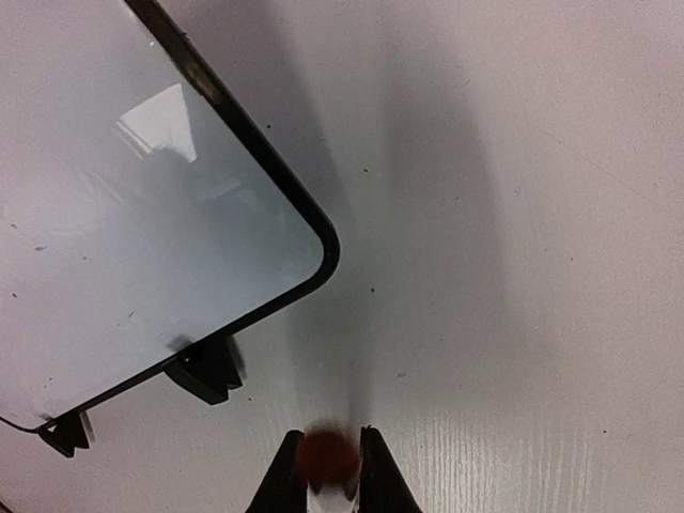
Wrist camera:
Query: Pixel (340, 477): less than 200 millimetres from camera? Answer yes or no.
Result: Yes
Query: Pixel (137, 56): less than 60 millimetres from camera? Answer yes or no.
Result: No
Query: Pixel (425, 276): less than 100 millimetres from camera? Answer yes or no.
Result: No
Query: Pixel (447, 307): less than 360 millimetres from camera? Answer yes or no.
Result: Yes
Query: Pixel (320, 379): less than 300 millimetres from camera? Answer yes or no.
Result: Yes
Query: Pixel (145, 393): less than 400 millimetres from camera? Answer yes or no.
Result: Yes
